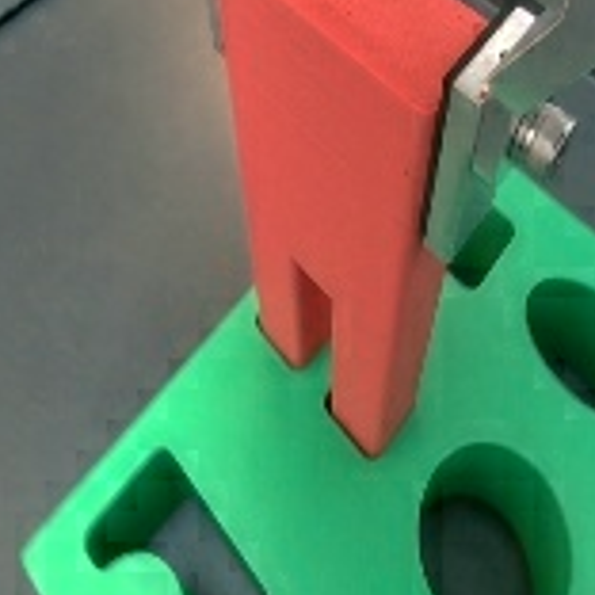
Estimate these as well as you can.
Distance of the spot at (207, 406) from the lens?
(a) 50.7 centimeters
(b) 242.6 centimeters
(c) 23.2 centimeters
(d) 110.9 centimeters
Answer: c
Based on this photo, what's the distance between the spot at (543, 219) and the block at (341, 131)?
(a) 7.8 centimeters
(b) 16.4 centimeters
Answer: b
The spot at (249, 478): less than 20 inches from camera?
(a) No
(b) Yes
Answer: b
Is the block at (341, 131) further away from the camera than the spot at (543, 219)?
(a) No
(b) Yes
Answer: a
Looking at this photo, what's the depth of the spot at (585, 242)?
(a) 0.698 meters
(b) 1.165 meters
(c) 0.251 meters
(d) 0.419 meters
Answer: c
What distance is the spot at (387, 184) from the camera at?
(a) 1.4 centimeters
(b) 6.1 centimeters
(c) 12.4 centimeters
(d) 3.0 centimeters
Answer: c
